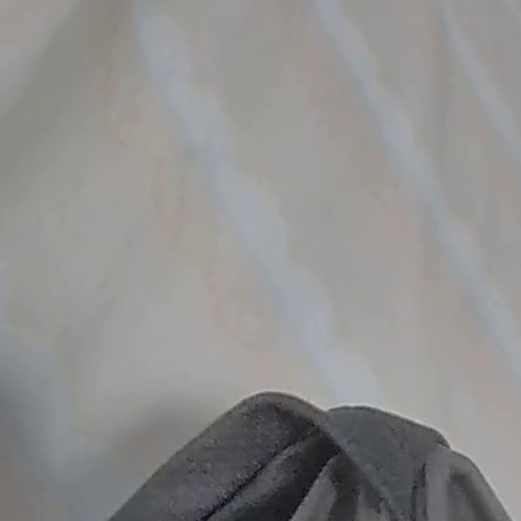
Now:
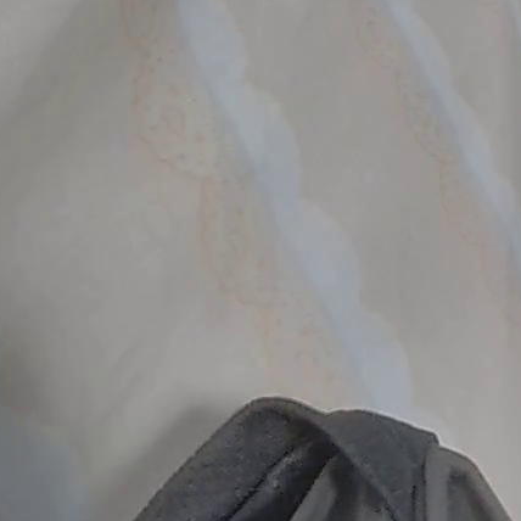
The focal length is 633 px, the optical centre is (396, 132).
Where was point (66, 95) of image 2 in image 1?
[51, 100]
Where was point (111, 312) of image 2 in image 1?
[88, 257]
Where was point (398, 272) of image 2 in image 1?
[321, 230]
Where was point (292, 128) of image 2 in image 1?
[230, 118]
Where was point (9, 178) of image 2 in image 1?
[12, 162]
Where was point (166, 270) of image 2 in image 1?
[129, 227]
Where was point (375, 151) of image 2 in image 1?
[303, 134]
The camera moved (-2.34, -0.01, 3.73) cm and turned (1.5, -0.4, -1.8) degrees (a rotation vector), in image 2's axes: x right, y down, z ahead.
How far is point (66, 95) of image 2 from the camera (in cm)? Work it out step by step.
In image 1: (51, 100)
Lens distortion: too large to triangulate
Depth by eye ≈ 10.6 cm
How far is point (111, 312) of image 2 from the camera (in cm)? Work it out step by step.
In image 1: (88, 257)
Lens distortion: too large to triangulate
Depth by eye ≈ 10.0 cm
